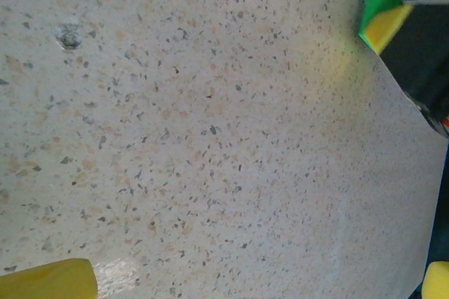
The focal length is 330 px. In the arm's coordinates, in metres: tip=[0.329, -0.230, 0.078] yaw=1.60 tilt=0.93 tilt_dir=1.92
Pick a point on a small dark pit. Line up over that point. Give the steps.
Small dark pit: at (68, 37)
Spot straight below the gripper: (129, 218)
Offset right in the image ≈ -0.016 m
Offset up in the image ≈ 0.068 m
Image right, in the arm's axes = (cos(yaw), sin(yaw)) = (cos(1.60), sin(1.60)) = (-0.029, 1.000)
Image up, in the arm's axes = (-sin(yaw), cos(yaw)) = (-1.000, -0.029)
Move = offset right × image right + offset up × image up = -0.016 × (-0.029, 1.000) + 0.068 × (-1.000, -0.029) = (-0.068, -0.018) m
New position = tip + move = (0.329, -0.230) + (-0.068, -0.018) = (0.261, -0.248) m
Length of the move = √((-0.068)² + (-0.018)²) = 0.070 m
Lined up before the move (within 0.02 m)? 0.070 ≥ 0.02, so no
